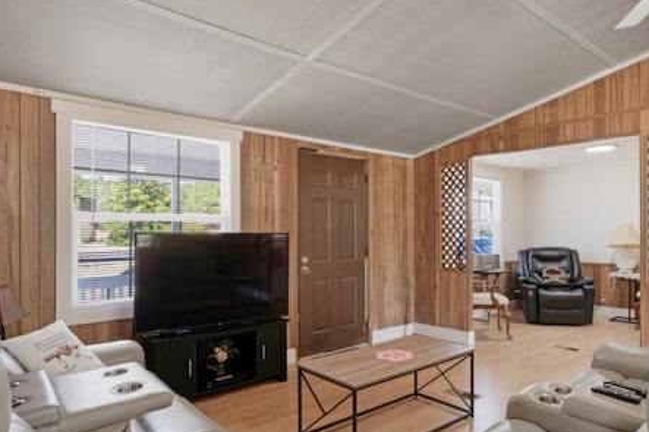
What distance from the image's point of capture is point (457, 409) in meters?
3.00

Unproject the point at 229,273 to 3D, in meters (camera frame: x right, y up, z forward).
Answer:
(-0.75, -0.47, 3.73)

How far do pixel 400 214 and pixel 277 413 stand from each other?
9.63ft

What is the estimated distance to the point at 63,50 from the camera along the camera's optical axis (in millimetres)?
2908

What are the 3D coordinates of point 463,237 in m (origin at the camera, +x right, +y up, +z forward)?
(1.61, -0.25, 4.93)

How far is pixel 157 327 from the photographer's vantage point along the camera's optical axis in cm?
341

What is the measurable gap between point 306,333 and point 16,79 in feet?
9.96

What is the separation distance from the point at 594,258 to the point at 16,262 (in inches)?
287

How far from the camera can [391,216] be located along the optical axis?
5298mm

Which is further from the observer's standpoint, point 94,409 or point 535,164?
point 535,164

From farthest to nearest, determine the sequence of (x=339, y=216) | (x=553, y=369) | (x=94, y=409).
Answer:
(x=339, y=216)
(x=553, y=369)
(x=94, y=409)

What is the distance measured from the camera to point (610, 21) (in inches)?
120

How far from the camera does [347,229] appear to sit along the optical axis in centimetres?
490

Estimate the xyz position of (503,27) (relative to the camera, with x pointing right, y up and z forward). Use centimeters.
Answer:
(125, 131, 302)

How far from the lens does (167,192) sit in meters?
3.88

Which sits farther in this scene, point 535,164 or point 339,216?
point 535,164

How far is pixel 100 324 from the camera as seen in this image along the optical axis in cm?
352

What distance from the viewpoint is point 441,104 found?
4152mm

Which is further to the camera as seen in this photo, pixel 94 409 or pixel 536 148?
pixel 536 148

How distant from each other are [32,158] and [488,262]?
6.03 meters

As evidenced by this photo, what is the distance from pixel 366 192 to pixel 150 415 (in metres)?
3.47

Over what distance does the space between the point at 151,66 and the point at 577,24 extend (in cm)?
297

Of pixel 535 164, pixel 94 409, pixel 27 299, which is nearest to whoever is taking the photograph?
pixel 94 409
